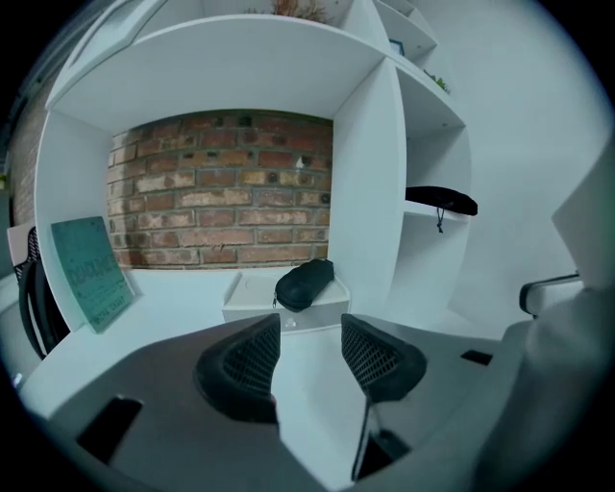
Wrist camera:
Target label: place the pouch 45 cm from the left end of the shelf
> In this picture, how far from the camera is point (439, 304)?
About 30.5 cm from the camera.
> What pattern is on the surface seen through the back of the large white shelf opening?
Brick
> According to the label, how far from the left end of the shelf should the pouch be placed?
The pouch should be placed 45 cm from the left end of the shelf.
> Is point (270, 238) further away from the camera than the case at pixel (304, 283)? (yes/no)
Yes
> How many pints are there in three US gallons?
There are 24 pints in three US gallons.
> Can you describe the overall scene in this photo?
A gripper with two dark, textured fingers is reaching toward a white shelving unit. A black pouch-like item rests on a small white box in the main compartment, with a teal book or panel leaning at the left. Another black item lies on a shelf to the right, and brickwork shows behind the main compartment.
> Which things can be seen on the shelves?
The shelves hold a teal book or panel, a white box, two black pouch-like items and some plants.
